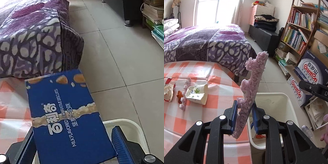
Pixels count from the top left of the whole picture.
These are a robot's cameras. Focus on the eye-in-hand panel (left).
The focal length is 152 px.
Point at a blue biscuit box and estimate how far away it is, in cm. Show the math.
Pixel: (66, 118)
Edge pixels: (32, 130), (99, 115)
Span in the image = √((99 - 32)² + (130 - 115)²) = 69 px
Real span ≈ 5.1 cm
Distance = focal length × real span / span in the image = 152 × 5.1 / 69 = 11.2 cm
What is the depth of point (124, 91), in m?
0.674
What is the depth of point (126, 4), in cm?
89.0
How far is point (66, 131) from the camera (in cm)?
10.5
